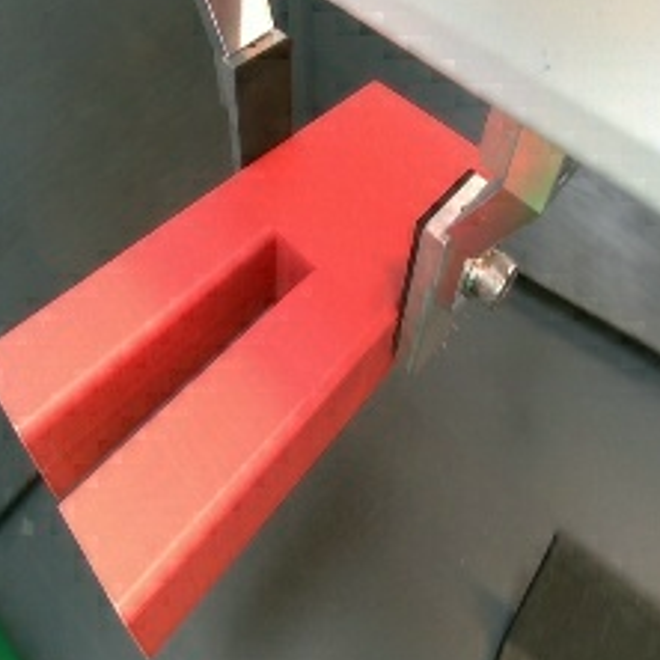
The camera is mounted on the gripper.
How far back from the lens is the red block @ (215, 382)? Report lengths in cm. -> about 11.5 centimetres
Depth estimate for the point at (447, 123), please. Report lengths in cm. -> about 29.8 centimetres
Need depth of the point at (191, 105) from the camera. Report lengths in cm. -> about 27.7 centimetres
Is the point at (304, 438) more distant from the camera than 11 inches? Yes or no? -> no
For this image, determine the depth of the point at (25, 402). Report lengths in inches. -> about 4.2 inches
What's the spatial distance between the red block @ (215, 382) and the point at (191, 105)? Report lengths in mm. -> about 203 millimetres
